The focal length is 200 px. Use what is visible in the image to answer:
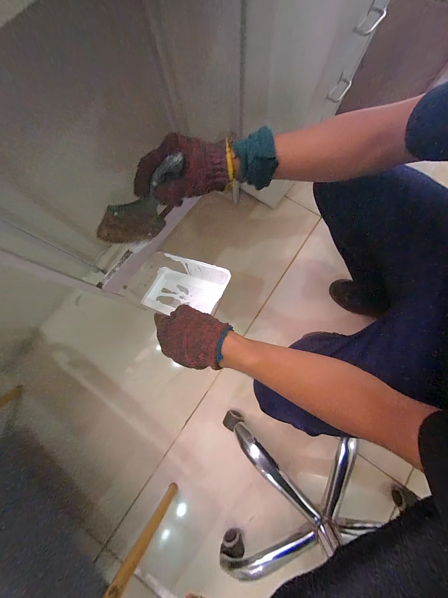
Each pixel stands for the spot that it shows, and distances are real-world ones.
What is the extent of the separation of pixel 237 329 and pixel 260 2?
0.646 m

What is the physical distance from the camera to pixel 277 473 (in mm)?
486

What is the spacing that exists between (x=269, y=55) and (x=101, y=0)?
1.052 ft

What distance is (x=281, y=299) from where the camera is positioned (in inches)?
27.11

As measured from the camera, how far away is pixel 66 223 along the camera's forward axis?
1.799 feet

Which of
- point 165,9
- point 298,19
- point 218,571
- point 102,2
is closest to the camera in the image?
point 102,2

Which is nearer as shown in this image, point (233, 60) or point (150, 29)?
point (150, 29)

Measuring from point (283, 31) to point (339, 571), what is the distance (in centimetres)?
77.4

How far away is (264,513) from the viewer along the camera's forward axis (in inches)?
22.31

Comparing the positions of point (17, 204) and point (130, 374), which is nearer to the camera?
point (17, 204)

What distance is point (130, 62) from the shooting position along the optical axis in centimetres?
34.4

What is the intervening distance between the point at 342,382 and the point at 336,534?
0.462m

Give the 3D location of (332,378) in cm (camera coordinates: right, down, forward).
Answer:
(13.6, 9.9, 25.1)

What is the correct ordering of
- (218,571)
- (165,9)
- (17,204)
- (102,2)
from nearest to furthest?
(102,2), (165,9), (17,204), (218,571)

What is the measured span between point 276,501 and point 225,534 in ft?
0.532

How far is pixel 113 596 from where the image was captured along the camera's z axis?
321 mm

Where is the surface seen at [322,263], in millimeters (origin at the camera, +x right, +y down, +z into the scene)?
(340, -124, 695)

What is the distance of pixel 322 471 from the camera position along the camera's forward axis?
0.582 metres

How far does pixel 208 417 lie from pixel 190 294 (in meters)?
0.432

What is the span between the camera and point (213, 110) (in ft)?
1.668

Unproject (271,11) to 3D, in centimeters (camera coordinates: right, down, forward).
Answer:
(7.9, -48.0, 33.6)

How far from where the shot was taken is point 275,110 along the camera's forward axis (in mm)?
544
